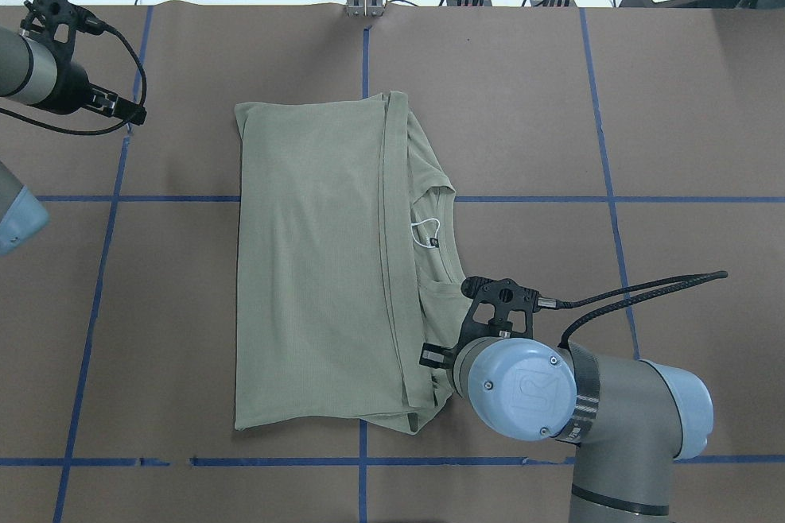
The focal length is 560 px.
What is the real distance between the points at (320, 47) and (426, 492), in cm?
76.7
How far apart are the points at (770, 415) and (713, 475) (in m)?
0.127
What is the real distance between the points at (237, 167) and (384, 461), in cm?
51.7
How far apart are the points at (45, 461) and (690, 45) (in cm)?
125.2
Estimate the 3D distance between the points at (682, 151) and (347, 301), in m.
0.619
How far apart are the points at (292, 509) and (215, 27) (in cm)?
83.3
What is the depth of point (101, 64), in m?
0.984
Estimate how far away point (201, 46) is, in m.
1.004
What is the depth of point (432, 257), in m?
0.853
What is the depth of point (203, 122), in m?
0.945
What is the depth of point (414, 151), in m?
0.928
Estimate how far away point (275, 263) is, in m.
0.833
